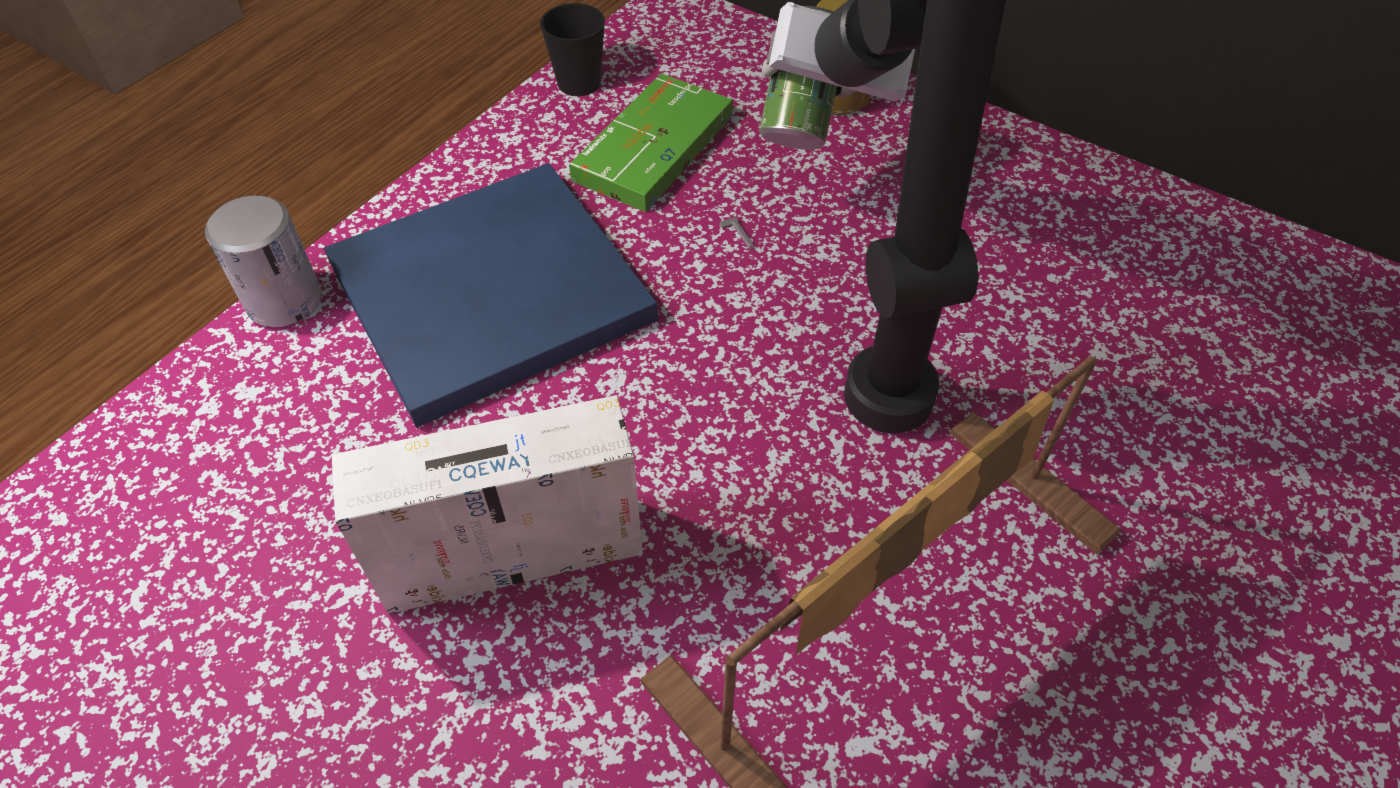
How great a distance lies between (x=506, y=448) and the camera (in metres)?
0.722

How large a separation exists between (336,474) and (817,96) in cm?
55.8

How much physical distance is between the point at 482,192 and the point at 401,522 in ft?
1.535

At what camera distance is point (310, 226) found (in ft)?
7.238

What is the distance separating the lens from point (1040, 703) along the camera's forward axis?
762 millimetres

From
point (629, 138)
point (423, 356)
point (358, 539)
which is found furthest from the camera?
point (629, 138)

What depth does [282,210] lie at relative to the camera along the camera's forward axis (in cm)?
92.6

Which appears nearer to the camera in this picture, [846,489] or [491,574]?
[491,574]

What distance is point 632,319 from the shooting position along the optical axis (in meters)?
0.969

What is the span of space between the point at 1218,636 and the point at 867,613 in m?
0.276

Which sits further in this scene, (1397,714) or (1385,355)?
(1385,355)

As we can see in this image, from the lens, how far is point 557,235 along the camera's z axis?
102.5 cm

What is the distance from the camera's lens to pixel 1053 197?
1101mm

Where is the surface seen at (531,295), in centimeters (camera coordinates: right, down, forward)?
(-16.3, -9.5, 97.5)

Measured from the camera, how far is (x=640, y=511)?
2.828 ft

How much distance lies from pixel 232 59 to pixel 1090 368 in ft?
8.188

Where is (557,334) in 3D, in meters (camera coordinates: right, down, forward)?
(-0.134, -0.056, 0.946)
